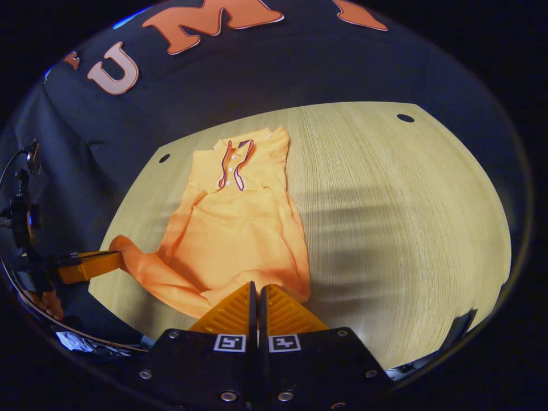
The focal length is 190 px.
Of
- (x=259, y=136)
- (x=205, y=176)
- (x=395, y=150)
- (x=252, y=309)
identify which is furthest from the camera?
(x=259, y=136)

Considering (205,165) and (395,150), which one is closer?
(395,150)

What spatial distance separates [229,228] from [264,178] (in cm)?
12.0

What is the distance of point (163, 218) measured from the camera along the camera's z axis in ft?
1.211

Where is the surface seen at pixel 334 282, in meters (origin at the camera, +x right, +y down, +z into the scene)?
(0.080, 0.109, 0.205)

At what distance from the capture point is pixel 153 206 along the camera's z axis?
0.416 m

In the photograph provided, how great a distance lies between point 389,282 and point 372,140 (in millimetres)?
336

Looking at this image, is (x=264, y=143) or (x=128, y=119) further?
(x=128, y=119)

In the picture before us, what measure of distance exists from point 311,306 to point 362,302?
0.212 feet

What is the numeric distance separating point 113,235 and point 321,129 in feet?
2.279

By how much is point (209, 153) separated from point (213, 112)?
0.839 feet

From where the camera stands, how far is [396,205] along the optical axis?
24.2 cm

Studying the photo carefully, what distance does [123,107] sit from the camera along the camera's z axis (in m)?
0.432

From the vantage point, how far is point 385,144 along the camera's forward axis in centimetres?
33.4

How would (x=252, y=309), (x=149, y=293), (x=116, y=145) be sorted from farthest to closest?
(x=116, y=145), (x=149, y=293), (x=252, y=309)

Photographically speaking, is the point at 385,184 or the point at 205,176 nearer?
the point at 385,184

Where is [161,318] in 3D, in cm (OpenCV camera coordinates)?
(-18.3, 21.8, 20.9)

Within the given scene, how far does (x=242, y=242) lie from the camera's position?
0.271m

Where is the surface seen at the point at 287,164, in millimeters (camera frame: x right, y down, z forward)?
(29, -95, 369)

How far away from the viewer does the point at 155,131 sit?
0.608 metres

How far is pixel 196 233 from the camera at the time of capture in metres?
0.306

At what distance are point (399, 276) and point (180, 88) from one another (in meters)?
0.776

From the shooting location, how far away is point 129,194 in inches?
20.06
